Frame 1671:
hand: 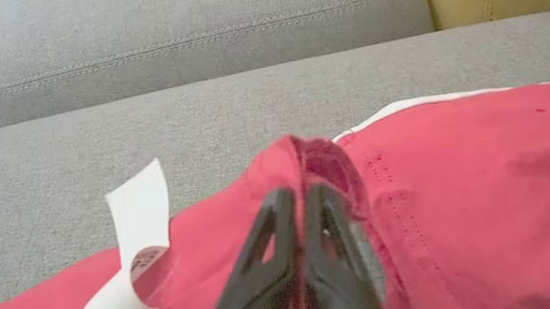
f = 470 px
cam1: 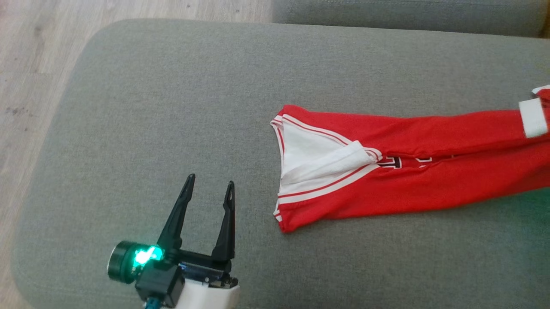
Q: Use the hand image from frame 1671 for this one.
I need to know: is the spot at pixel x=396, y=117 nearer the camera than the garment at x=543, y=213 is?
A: no
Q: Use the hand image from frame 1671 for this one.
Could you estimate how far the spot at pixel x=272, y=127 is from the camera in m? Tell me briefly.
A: That's 0.297 m.
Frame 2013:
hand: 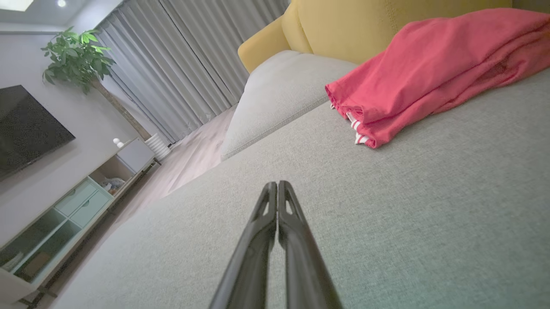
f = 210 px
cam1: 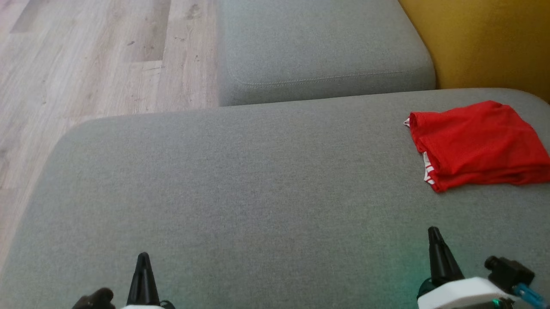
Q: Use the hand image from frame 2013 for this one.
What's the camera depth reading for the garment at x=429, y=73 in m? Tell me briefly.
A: Somewhere near 0.220 m.
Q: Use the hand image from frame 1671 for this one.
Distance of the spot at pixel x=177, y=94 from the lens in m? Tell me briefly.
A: The depth is 0.369 m.
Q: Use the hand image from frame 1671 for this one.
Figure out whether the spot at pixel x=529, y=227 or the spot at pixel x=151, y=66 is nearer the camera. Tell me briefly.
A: The spot at pixel x=529, y=227 is the nearer one.
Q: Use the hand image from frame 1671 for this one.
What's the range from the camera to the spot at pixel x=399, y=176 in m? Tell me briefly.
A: I'd say 0.203 m.
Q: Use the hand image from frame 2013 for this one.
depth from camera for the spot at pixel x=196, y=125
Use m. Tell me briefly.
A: Somewhere near 3.847 m.
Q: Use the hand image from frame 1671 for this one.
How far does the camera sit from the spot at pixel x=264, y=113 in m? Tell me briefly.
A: Somewhere near 0.313 m.
